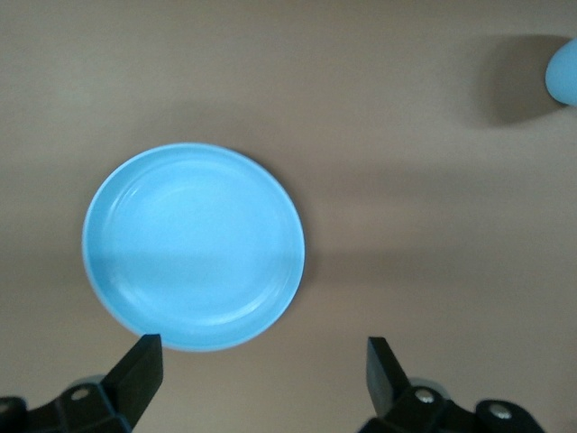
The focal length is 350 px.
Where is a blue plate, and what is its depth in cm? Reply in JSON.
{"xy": [193, 239], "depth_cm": 32.9}
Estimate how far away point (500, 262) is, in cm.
35.3
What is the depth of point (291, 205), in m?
0.314
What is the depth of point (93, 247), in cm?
31.8
